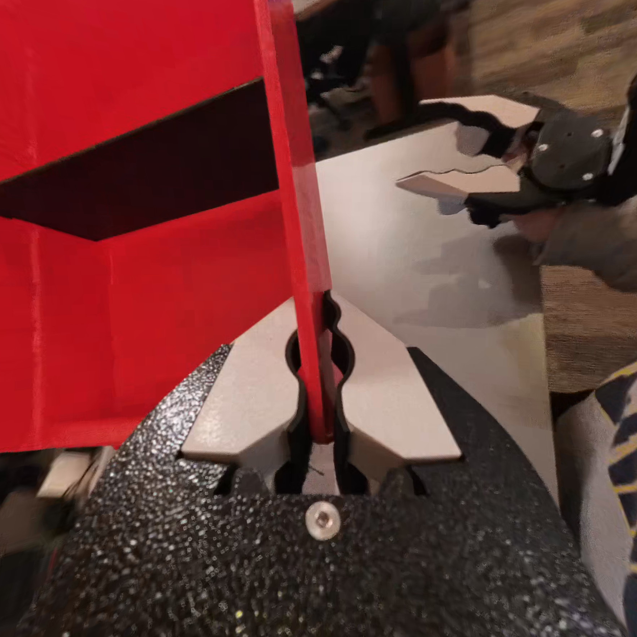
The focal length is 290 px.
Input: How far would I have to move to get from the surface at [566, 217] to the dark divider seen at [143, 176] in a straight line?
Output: 34.4 cm.
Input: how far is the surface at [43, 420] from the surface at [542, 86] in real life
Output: 203.6 cm.
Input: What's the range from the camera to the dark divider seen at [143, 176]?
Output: 16.5 cm.
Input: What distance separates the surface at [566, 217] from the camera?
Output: 26.7 cm.
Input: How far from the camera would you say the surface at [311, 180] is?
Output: 15.2 cm.
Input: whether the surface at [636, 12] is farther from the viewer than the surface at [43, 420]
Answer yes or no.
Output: Yes.
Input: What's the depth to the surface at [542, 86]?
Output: 134.8 cm.
